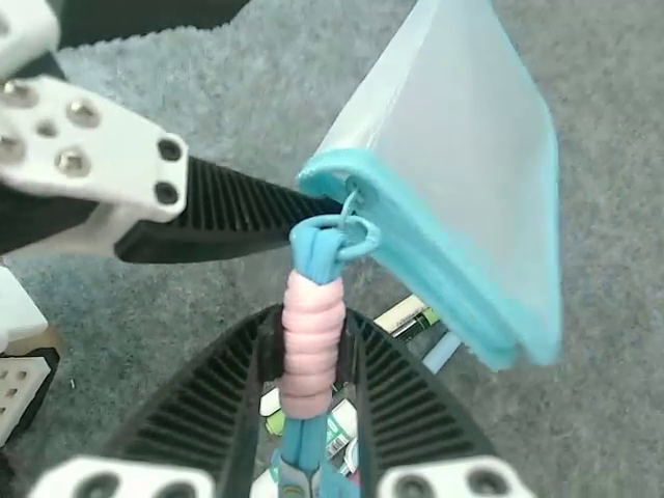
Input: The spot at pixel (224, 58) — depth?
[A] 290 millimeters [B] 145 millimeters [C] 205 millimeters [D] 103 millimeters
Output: A
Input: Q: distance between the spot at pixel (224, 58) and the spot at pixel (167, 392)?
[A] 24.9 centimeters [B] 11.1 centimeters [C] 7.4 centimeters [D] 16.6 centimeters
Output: A
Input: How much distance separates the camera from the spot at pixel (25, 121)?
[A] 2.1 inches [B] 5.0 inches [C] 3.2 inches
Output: C
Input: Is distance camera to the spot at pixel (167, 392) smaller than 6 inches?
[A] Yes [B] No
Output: A
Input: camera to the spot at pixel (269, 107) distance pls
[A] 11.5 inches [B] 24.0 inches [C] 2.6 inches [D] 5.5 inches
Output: A
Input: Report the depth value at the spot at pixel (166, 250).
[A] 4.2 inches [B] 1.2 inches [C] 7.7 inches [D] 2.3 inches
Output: A
